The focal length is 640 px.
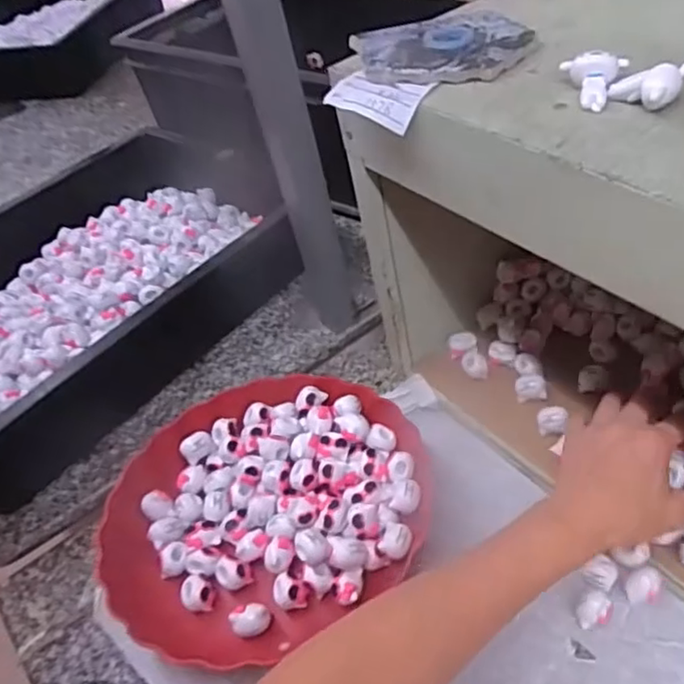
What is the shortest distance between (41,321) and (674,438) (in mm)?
593

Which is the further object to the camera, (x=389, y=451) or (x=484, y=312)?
(x=484, y=312)

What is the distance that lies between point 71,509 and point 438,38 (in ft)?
1.57

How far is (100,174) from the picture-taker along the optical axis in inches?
34.80

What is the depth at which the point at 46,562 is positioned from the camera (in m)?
0.55

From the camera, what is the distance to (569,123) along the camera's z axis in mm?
319

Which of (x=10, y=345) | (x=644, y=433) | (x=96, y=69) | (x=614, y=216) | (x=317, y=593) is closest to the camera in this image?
(x=614, y=216)

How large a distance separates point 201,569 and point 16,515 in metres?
0.20

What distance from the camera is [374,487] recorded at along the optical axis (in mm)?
487

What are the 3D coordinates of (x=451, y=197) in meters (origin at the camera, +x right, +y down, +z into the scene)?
(0.066, -0.085, 0.379)

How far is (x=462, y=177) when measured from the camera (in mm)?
362

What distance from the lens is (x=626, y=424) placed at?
408 mm

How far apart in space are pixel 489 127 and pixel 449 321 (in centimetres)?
27.1

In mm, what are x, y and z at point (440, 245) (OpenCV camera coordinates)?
(91, -86, 581)

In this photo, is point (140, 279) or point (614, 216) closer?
point (614, 216)

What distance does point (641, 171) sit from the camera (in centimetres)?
27.6

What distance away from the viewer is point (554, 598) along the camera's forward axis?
42.8cm

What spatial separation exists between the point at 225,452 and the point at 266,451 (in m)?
0.04

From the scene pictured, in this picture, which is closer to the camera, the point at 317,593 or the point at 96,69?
the point at 317,593

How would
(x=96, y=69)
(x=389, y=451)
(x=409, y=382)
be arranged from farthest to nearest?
(x=96, y=69) > (x=409, y=382) > (x=389, y=451)

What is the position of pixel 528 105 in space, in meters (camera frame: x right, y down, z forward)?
(0.101, -0.126, 0.341)

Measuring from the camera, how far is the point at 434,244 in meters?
0.58

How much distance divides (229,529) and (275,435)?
8.3 cm
